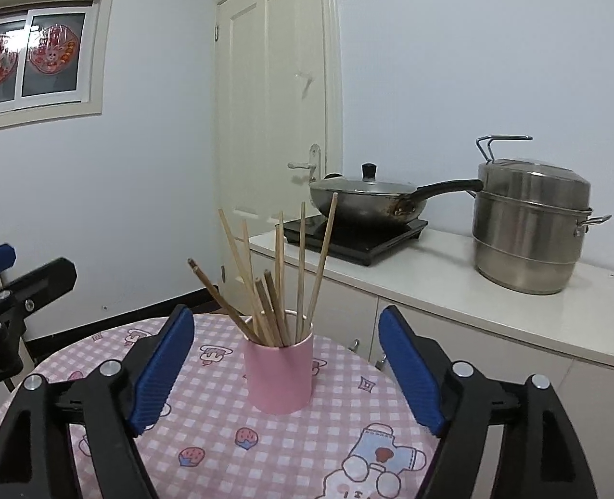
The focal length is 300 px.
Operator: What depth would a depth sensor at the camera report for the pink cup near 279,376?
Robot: Its depth is about 300 mm.
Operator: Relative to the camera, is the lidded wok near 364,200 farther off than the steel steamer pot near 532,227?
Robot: Yes.
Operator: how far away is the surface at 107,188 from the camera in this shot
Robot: Estimated at 1314 mm.
